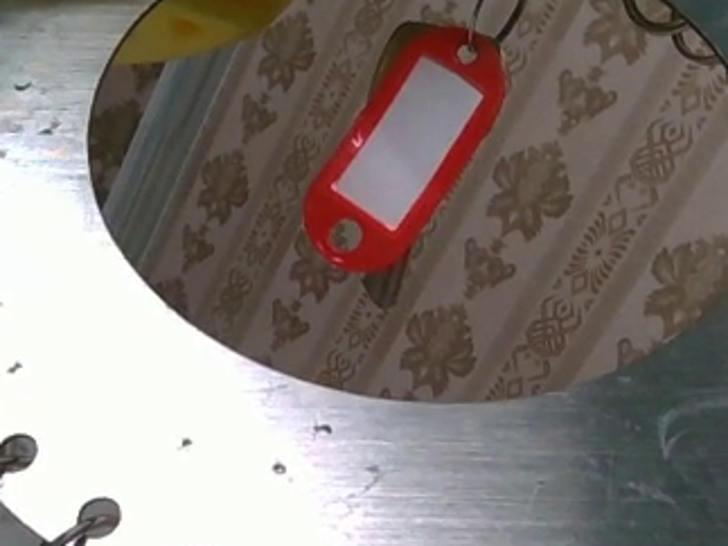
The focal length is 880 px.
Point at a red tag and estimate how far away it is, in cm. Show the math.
Pixel: (436, 104)
Edge pixels: (331, 260), (481, 37)
Apparent size = √((481 - 331)² + (260 - 37)²) = 269 px
True size ≈ 4.6 cm
Distance = focal length × true size / apparent size = 880 × 4.6 / 269 = 15.0 cm
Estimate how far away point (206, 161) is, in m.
0.848
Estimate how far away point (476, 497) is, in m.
0.085
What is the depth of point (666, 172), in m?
0.583
